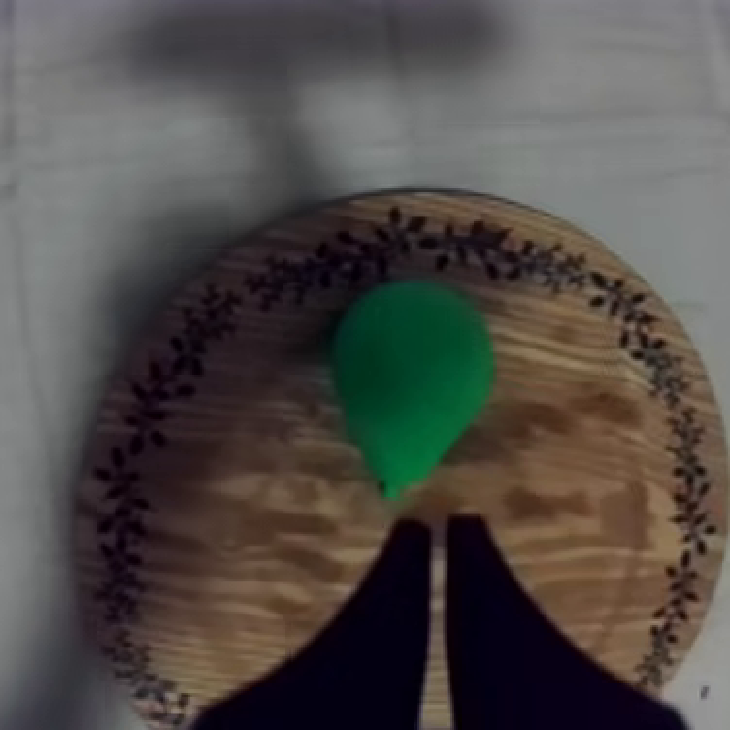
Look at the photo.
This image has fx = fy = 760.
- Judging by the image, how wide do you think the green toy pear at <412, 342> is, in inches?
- Roughly 2.3 inches.
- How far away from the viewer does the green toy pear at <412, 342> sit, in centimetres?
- Roughly 26.4 centimetres.
